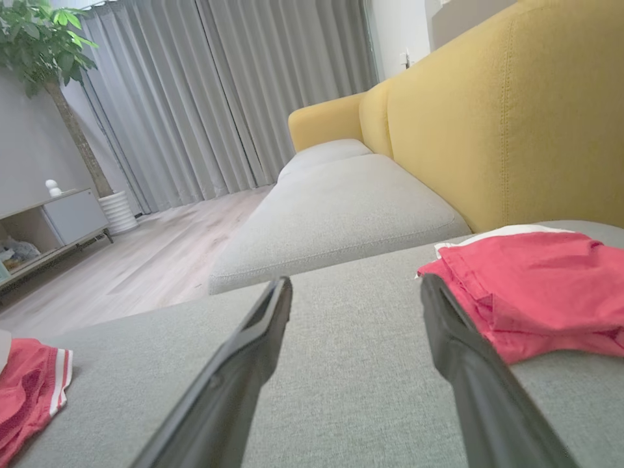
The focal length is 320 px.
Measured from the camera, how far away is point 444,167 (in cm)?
75.9

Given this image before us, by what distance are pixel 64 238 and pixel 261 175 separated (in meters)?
1.890

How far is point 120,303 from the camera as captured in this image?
5.206ft

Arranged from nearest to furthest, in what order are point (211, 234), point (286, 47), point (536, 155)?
point (536, 155), point (211, 234), point (286, 47)

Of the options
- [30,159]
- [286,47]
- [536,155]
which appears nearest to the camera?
[536,155]

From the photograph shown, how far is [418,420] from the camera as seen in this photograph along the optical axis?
0.624 ft

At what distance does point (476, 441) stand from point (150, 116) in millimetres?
4130

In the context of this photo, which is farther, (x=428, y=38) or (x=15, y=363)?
(x=428, y=38)

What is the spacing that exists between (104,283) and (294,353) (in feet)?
6.666

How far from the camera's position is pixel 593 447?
0.145m

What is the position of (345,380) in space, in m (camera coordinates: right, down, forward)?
(0.025, 0.112, 0.236)

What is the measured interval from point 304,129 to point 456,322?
112.71 inches

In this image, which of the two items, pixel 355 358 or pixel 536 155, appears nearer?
pixel 355 358

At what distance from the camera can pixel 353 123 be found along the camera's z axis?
2671 mm

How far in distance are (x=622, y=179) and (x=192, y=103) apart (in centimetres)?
374.7

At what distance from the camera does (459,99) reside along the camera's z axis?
0.611 metres

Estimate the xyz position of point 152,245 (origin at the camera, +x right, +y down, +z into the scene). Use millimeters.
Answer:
(-1164, 90, 2508)

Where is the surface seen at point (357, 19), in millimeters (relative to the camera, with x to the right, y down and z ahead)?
(452, -2081, 3218)

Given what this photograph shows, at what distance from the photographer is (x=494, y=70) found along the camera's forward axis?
1.628 feet

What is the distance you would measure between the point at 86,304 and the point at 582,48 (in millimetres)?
2081

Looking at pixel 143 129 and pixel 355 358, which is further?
pixel 143 129

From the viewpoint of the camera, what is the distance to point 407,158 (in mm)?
1195

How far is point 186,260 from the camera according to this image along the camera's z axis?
1.929 meters
